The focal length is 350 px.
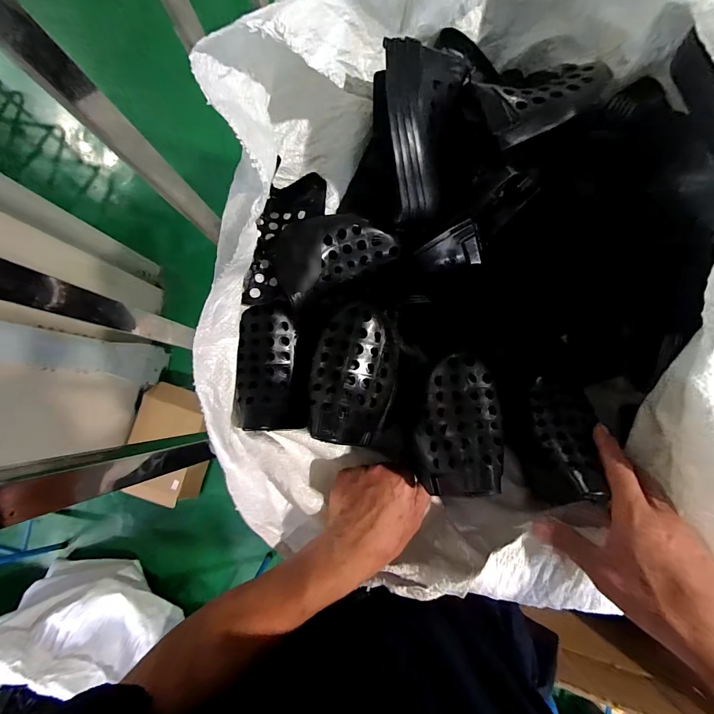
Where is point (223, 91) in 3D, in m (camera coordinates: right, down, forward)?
(-0.095, -0.188, 0.248)

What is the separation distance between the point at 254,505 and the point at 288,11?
39.6cm

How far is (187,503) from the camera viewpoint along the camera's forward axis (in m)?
1.382

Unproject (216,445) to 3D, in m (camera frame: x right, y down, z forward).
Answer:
(-0.129, 0.081, 0.323)

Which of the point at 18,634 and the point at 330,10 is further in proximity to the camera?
the point at 18,634

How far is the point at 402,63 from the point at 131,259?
144.7 cm

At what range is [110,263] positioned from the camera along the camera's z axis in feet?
4.215

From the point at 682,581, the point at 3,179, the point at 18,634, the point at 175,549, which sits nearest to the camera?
the point at 682,581

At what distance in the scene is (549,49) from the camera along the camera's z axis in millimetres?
329

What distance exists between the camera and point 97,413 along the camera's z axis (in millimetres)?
1266

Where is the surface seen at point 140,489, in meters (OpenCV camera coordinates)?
(-0.776, 0.474, 1.257)

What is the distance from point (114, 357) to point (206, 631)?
119.8 cm

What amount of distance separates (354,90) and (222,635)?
18.64 inches

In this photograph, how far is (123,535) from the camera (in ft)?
4.691

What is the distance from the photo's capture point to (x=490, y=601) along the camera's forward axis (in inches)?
17.38

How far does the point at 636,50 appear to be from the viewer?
27.3cm

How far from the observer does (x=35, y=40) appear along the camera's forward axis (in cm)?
16.6

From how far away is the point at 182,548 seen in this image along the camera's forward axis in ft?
4.746

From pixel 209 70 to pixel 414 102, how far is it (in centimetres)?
14.8

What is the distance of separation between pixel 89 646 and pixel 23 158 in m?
1.942

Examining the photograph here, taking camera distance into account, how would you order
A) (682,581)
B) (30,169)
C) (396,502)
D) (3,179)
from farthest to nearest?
(30,169), (3,179), (396,502), (682,581)

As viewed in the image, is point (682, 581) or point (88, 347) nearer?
point (682, 581)

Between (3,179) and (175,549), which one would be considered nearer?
(3,179)
